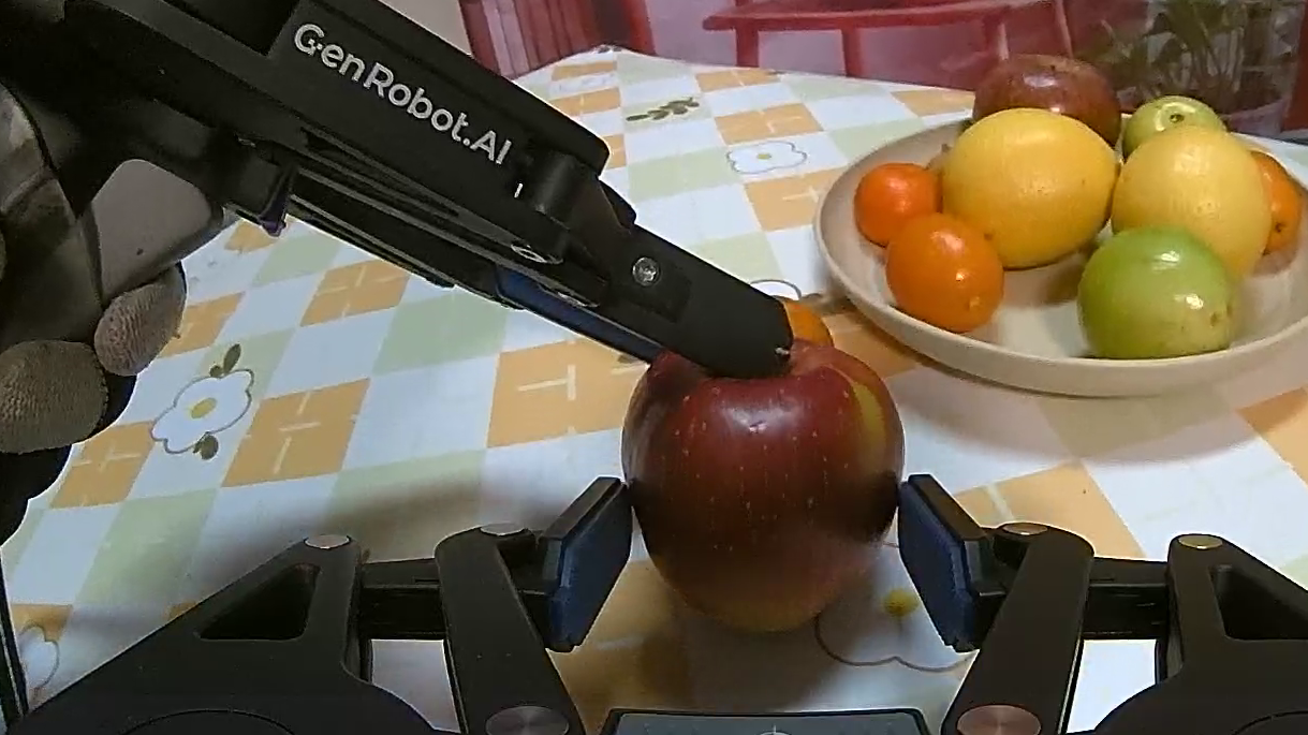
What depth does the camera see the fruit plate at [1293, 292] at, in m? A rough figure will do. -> 0.24 meters
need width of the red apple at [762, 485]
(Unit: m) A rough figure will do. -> 0.05 meters
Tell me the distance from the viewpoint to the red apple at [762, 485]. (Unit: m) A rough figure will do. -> 0.12 meters
